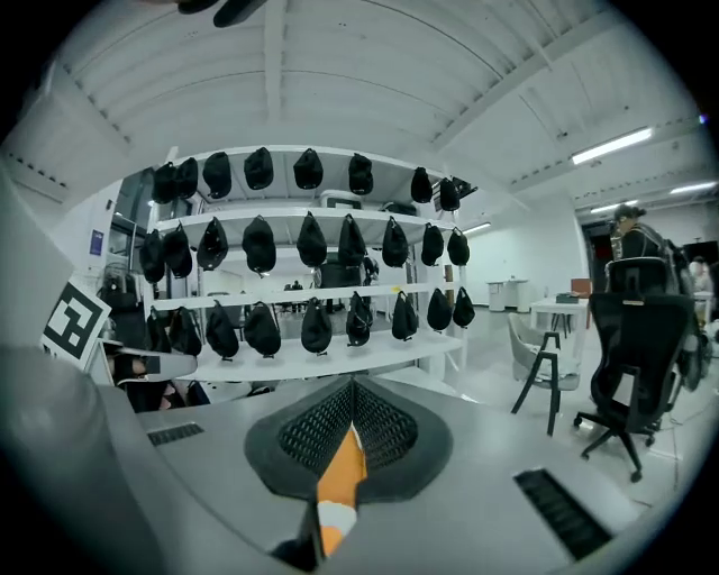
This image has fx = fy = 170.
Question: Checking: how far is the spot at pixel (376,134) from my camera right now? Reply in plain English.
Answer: From the lens, the spot at pixel (376,134) is about 1573 millimetres away.

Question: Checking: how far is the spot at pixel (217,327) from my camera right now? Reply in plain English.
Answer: From the lens, the spot at pixel (217,327) is about 600 millimetres away.

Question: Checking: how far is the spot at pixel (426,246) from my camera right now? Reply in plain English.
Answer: From the lens, the spot at pixel (426,246) is about 939 millimetres away.

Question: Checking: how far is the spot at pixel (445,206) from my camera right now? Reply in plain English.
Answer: From the lens, the spot at pixel (445,206) is about 1074 millimetres away.

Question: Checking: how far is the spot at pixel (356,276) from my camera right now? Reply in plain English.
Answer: From the lens, the spot at pixel (356,276) is about 1076 millimetres away.

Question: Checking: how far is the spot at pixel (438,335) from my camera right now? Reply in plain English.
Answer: From the lens, the spot at pixel (438,335) is about 1249 millimetres away.

